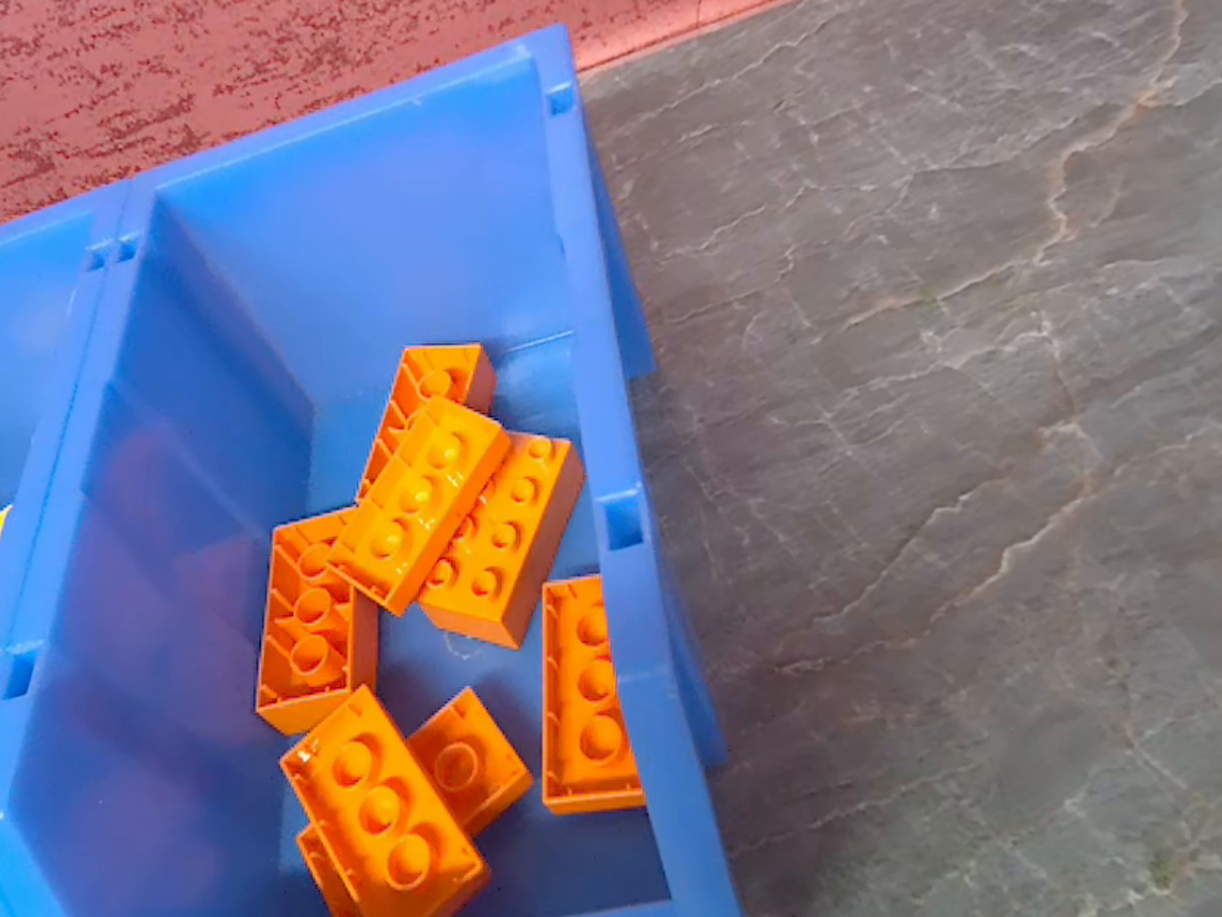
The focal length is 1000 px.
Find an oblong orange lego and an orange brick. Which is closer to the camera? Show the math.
Oblong orange lego: at (404, 519), depth ≈ 31.9 cm
Orange brick: at (404, 857), depth ≈ 26.4 cm
Comparison: 26.4 < 31.9
Closer: orange brick
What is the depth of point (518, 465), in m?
0.33
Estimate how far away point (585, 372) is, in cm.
22.2
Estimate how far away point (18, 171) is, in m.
0.52
